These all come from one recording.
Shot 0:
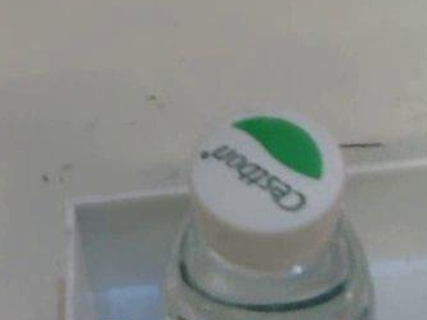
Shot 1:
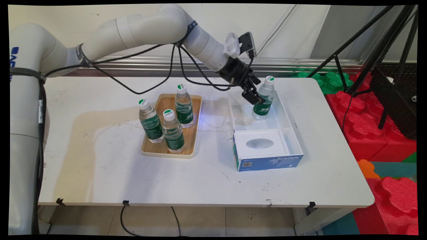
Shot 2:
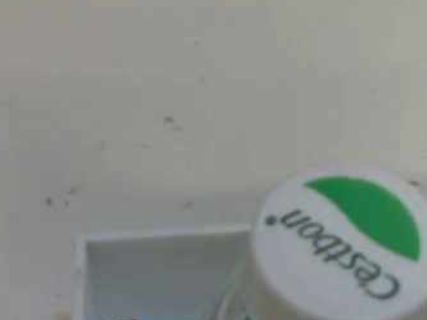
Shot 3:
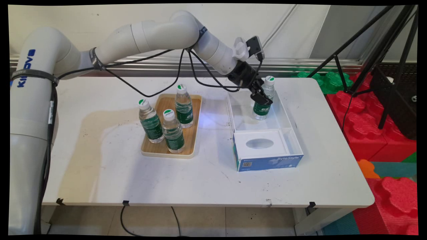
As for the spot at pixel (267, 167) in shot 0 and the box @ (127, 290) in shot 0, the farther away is the box @ (127, 290) in shot 0.
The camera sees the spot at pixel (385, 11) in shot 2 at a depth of 421 millimetres.
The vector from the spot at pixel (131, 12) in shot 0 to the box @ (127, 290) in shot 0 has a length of 177 millimetres.
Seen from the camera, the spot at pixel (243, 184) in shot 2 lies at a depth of 364 millimetres.
